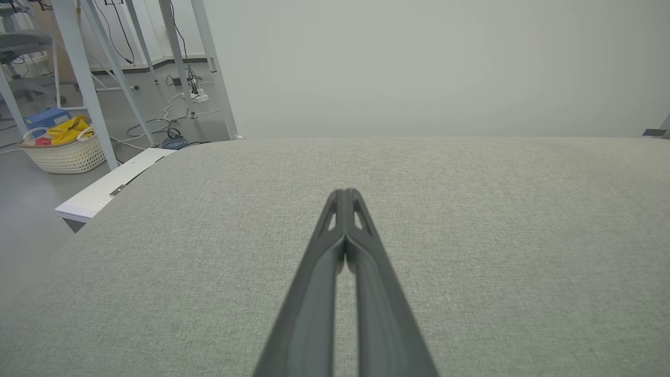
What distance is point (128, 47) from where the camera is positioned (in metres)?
2.176

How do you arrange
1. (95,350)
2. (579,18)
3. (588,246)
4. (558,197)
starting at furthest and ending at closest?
(579,18), (558,197), (588,246), (95,350)

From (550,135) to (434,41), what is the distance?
1.369 ft

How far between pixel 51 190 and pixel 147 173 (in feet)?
3.534

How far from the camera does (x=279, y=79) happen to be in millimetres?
642

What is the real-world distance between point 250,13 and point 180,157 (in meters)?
0.358

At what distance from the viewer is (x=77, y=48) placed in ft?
2.469

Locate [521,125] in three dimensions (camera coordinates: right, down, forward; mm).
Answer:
(494, -143, 661)

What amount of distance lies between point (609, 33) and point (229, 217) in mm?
838

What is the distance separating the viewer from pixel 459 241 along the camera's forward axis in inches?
10.01

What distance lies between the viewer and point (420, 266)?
235 mm

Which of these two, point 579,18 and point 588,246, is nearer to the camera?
point 588,246

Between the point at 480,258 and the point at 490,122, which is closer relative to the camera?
the point at 480,258

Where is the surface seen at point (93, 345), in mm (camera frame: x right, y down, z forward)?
(-193, 133, 192)

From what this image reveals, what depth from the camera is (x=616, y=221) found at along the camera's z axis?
0.267 meters

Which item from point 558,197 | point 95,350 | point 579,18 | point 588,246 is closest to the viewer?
point 95,350

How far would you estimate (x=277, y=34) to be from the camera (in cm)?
57.9

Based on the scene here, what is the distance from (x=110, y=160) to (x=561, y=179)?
131.1 centimetres

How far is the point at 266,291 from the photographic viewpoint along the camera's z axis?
224 mm

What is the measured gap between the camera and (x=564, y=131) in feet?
2.160

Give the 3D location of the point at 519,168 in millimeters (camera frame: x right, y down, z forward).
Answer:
(261, -16, 354)

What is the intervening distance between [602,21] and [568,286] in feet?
2.085

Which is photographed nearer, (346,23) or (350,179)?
(350,179)
